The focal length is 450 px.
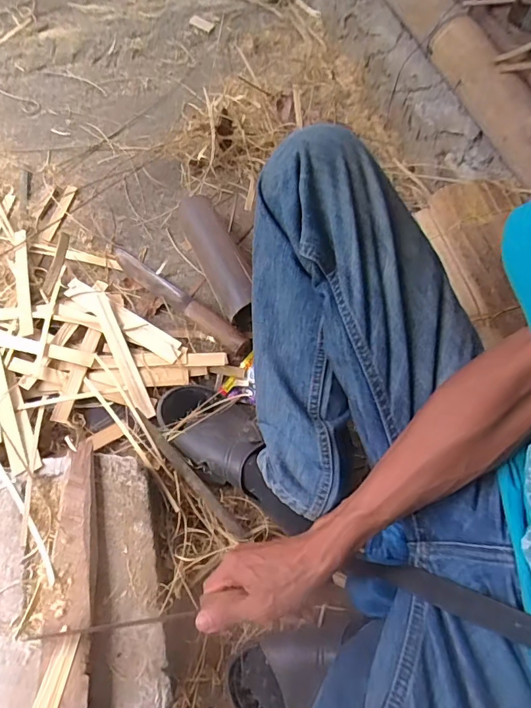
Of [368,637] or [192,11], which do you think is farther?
[192,11]

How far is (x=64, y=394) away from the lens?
0.639m

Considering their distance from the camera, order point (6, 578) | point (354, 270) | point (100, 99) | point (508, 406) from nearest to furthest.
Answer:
point (508, 406) → point (354, 270) → point (6, 578) → point (100, 99)

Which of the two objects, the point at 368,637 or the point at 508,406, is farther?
the point at 368,637

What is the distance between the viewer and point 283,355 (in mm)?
508

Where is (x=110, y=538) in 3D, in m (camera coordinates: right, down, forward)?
(-0.189, 0.221, 0.520)

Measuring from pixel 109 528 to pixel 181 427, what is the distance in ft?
0.529

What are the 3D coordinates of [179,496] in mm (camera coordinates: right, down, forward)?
(-119, 192, 596)

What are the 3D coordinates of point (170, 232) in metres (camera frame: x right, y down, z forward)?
(-0.183, -0.225, 0.823)

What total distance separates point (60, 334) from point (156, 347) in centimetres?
15.6

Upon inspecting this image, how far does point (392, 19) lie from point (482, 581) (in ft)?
3.372

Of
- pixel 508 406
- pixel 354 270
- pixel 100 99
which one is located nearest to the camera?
pixel 508 406

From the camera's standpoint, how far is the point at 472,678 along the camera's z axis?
37.3cm

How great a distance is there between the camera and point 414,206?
0.918 meters

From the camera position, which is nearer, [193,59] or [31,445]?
[31,445]

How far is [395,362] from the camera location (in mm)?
450

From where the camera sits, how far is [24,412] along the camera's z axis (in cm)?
58.8

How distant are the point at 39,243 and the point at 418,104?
2.530 feet

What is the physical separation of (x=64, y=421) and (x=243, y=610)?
0.364 metres

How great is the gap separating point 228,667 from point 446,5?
3.603ft

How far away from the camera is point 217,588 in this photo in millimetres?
446

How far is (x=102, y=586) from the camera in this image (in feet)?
1.627

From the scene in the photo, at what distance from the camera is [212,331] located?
714 millimetres
